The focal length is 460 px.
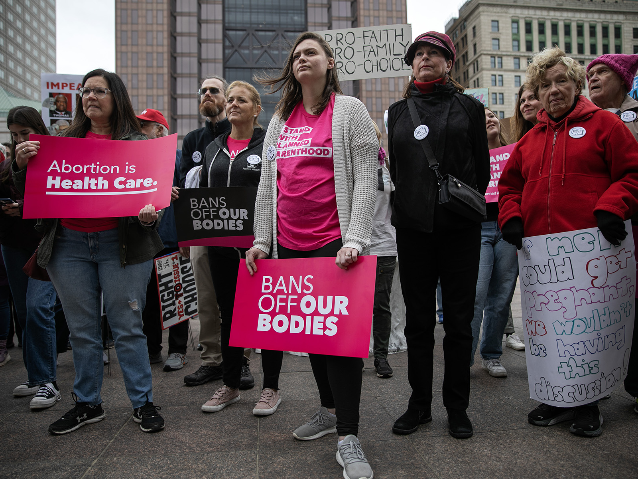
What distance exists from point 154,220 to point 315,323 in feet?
4.10

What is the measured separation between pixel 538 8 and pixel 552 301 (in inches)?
3652

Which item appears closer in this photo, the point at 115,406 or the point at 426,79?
the point at 426,79

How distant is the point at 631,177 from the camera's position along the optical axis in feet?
7.98

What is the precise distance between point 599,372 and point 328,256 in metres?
1.62

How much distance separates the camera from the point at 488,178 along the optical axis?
2719mm

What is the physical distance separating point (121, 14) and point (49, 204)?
65042 millimetres

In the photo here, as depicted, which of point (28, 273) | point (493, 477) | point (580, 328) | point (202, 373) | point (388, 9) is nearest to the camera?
point (493, 477)

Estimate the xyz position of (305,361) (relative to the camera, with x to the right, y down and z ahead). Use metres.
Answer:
(-0.13, 1.16, 4.35)

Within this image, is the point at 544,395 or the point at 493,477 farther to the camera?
the point at 544,395

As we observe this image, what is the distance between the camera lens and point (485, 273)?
3696 millimetres

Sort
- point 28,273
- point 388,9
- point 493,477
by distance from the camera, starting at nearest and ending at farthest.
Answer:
1. point 493,477
2. point 28,273
3. point 388,9

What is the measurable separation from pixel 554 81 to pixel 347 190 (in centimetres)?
145

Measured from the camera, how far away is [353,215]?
91.6 inches

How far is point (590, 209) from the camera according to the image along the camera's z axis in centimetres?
252

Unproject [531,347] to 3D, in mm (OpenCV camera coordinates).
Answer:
(1264, 641, 2705)

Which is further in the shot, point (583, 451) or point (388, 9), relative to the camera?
point (388, 9)

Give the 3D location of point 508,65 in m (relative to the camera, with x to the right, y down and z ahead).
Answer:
(32.18, -29.53, 77.49)

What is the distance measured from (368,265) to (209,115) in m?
2.60

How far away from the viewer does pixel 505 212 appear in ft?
9.29

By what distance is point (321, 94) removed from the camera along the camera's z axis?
2.59m

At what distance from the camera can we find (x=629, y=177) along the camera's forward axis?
2434 mm

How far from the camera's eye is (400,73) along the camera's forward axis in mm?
5308
